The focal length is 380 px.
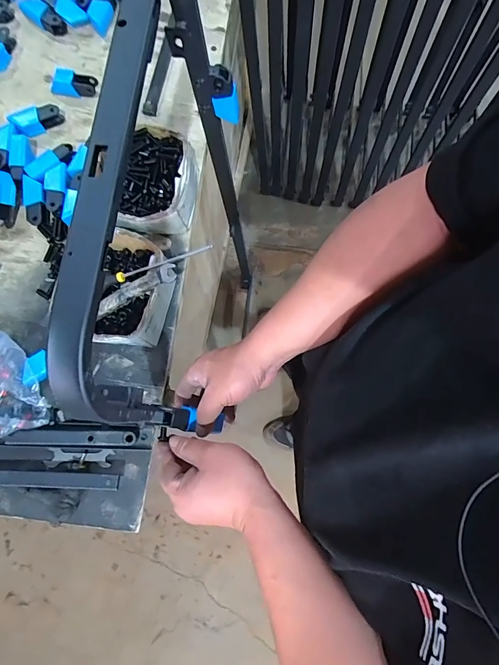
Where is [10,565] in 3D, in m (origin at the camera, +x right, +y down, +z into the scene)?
(-0.781, 0.761, 1.234)

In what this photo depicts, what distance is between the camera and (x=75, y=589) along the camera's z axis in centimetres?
120.6

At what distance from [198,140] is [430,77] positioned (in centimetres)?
73.6

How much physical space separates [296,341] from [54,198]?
1.629 feet

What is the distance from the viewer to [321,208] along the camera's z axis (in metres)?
1.495

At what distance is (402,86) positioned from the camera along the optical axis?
103.6 cm

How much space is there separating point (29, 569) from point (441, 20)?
188.3 centimetres

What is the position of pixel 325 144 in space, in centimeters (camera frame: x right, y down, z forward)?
(32.7, -80.5, 161.7)

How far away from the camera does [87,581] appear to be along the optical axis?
1.214 meters

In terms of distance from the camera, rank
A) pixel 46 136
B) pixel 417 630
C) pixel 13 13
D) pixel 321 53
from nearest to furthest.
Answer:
pixel 417 630
pixel 46 136
pixel 13 13
pixel 321 53

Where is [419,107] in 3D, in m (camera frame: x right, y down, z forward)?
(0.499, -0.661, 1.108)

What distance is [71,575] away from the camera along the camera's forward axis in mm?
1217

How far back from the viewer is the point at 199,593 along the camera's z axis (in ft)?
3.976

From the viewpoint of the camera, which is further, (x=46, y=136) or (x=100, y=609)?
(x=100, y=609)

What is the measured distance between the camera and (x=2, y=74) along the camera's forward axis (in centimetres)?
72.9

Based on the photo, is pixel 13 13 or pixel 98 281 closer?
pixel 98 281

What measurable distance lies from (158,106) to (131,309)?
0.409m

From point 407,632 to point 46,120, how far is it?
85.9 cm

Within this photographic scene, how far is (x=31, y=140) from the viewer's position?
2.248 ft

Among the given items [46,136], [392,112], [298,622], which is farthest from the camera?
[392,112]

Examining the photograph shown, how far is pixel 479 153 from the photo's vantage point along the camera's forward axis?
288 mm

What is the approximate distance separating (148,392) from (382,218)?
0.415 meters

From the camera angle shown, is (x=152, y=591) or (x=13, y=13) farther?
(x=152, y=591)
